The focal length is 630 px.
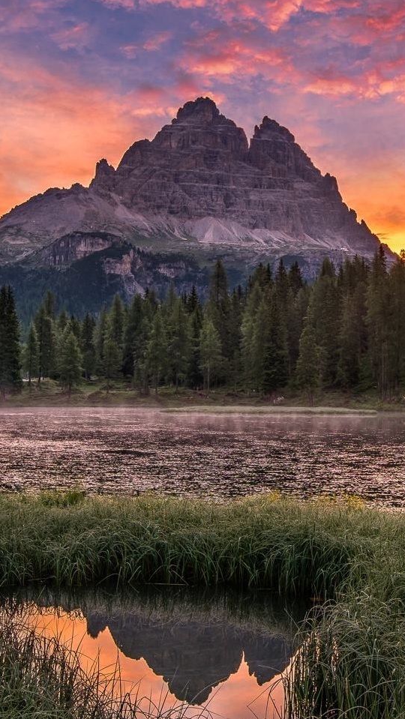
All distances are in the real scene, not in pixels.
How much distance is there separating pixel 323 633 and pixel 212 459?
74.2 ft

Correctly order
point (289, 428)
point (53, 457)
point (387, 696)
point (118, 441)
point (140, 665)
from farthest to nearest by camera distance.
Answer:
1. point (289, 428)
2. point (118, 441)
3. point (53, 457)
4. point (140, 665)
5. point (387, 696)

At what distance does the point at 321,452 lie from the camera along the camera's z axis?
33991 mm

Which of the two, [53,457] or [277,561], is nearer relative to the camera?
[277,561]

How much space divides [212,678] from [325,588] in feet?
12.0

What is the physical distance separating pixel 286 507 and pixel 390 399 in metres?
61.7

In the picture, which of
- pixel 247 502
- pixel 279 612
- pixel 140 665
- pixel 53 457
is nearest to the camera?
pixel 140 665

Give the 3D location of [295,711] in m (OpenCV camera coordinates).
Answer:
(1.10, 4.15, 7.51)

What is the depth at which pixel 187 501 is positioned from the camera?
1548 centimetres

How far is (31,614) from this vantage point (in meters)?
10.8

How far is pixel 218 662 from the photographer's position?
921cm

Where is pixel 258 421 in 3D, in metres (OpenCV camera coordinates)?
(5.32, 5.96, 60.47)

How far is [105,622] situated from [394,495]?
12888mm

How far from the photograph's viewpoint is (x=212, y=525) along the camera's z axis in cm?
1332

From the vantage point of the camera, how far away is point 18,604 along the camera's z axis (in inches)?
441

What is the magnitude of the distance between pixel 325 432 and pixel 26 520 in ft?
120

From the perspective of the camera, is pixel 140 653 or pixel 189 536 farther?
pixel 189 536

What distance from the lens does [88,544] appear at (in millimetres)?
12736

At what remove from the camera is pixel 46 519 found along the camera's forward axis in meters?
13.7

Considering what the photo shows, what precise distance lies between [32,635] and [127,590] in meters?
4.48

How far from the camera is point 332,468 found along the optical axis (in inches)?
1080

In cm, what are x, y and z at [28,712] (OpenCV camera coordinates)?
(-156, 317, 572)

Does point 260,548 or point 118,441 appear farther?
point 118,441
